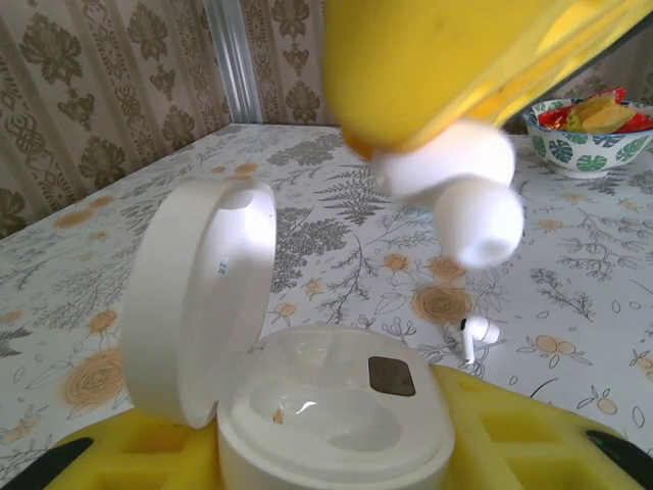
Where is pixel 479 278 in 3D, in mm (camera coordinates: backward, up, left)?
(-280, -23, -105)

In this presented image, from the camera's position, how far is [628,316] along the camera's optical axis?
235 millimetres

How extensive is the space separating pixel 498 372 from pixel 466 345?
0.021 metres

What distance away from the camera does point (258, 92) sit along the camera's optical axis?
0.712 metres

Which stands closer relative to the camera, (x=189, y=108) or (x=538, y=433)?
(x=538, y=433)

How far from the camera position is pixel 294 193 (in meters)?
0.430

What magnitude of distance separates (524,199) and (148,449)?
375 millimetres

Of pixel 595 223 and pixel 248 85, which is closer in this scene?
pixel 595 223

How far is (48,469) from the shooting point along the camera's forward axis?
0.054 meters

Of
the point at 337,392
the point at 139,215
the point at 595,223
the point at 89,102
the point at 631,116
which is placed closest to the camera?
the point at 337,392

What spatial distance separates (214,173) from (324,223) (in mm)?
213

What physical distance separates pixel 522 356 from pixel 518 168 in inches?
10.37

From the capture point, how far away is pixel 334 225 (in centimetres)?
36.5

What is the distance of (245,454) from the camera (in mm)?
54

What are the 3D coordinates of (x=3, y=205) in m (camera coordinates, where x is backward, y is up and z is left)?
(-0.427, 0.043, 0.354)

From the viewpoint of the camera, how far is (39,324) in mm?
290

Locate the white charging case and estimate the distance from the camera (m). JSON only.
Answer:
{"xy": [337, 409], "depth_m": 0.063}

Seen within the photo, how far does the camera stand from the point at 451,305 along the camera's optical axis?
260mm
